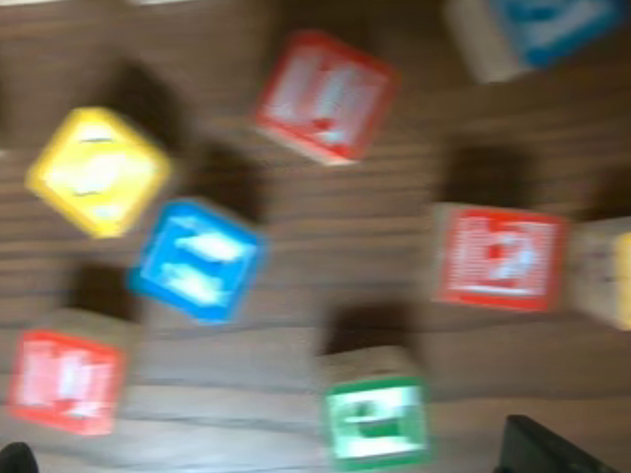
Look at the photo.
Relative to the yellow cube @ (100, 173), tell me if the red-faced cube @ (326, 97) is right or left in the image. Right
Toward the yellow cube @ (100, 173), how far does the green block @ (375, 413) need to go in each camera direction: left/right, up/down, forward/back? 84 mm left, 74 mm up, 6 mm back
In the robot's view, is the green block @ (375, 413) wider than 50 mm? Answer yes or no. No
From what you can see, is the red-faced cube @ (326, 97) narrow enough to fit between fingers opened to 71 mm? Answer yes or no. Yes
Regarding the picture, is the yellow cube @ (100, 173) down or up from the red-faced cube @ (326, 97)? Down
